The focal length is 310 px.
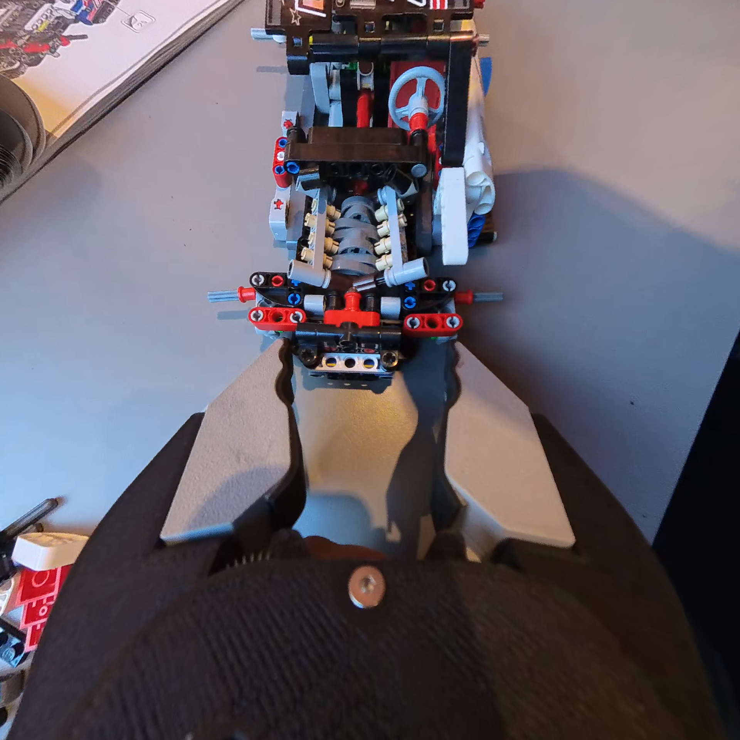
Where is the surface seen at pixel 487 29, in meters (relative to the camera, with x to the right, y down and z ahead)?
(0.075, -0.219, 0.200)

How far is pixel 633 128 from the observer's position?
18.2 cm

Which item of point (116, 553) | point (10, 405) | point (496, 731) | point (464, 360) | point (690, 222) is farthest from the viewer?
point (690, 222)

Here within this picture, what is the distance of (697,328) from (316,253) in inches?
7.42

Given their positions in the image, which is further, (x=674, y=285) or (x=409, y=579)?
(x=674, y=285)

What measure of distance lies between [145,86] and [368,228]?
18.7 centimetres

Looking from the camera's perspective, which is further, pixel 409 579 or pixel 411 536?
pixel 411 536

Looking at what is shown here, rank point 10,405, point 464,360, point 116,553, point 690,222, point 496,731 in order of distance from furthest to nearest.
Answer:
point 690,222 → point 10,405 → point 464,360 → point 116,553 → point 496,731

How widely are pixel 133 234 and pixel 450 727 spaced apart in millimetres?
219

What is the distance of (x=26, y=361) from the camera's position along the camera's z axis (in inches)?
5.87

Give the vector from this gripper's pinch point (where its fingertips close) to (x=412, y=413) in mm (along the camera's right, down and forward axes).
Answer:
(20, 35, -7)

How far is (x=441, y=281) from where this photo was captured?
0.418 feet

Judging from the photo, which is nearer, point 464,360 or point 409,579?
point 409,579

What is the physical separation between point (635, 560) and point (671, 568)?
162 mm

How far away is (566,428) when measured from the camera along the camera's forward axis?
144 millimetres

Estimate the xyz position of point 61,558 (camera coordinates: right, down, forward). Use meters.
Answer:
(-0.120, 0.073, 0.120)

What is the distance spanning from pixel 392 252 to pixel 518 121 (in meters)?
0.142

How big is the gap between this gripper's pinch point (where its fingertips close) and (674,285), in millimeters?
160

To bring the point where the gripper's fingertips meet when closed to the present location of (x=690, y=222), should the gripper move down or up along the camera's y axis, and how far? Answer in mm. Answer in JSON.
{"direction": "up", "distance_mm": 65}

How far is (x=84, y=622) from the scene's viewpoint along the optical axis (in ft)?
0.160

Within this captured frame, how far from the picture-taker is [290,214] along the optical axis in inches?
5.95

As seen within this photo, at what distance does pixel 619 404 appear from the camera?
14.6 cm

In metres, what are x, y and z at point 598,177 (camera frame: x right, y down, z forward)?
(0.129, -0.108, 0.175)

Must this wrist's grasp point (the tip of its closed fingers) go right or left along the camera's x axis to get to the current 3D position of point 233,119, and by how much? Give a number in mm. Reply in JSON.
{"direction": "left", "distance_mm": 80}

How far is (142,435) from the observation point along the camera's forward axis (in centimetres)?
14.2

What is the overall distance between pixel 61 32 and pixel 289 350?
0.264 meters

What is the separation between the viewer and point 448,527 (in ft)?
0.241
